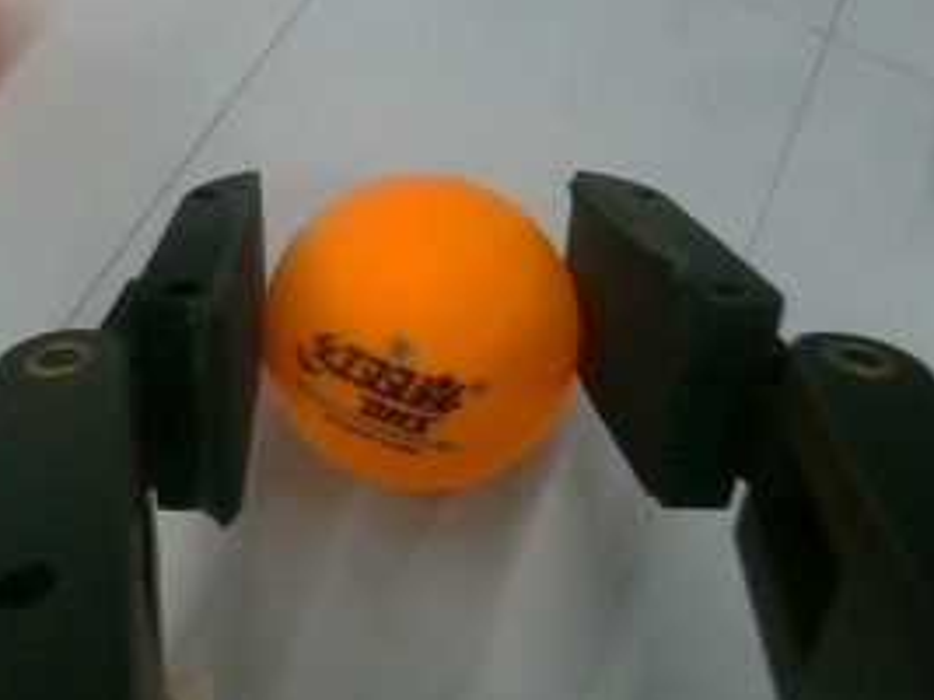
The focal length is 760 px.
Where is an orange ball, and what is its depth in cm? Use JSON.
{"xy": [421, 309], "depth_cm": 8.1}
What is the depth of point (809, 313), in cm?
12.7
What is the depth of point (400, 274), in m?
0.082
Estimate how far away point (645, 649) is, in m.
0.106
